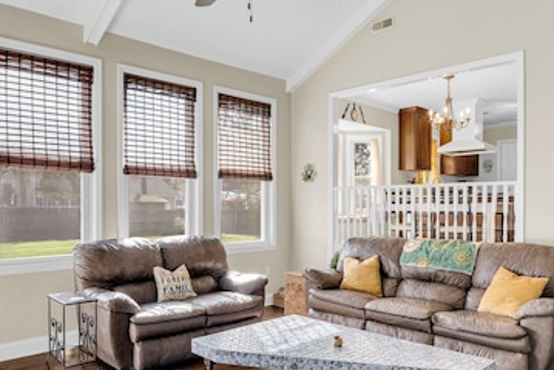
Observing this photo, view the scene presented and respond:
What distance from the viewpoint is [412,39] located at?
18.0 feet

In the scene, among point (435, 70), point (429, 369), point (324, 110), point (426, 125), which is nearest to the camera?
point (429, 369)

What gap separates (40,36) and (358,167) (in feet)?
17.4

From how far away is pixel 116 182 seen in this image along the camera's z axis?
490cm

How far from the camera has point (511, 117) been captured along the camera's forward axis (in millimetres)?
9311

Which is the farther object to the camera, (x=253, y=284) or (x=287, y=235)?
(x=287, y=235)

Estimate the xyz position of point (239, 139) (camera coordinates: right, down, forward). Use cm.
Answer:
(-46, -54, 618)

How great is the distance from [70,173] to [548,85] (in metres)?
4.36

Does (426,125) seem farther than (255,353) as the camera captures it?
Yes

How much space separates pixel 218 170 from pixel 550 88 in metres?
3.40

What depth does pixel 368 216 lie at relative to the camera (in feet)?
19.8

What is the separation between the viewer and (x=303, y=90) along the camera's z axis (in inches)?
262

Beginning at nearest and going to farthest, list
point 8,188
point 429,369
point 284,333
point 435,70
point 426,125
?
point 429,369, point 284,333, point 8,188, point 435,70, point 426,125

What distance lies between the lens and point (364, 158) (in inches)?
332

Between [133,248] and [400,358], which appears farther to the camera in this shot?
[133,248]

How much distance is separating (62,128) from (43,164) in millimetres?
382

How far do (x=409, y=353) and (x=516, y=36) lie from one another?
323cm

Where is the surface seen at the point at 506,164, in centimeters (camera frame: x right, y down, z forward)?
(434, -37, 979)

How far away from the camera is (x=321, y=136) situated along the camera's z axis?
641 cm

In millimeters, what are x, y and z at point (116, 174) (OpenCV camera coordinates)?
(-1590, -92, 4910)

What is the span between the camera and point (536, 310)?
352 centimetres

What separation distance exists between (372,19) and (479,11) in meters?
1.20

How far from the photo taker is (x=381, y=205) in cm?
581
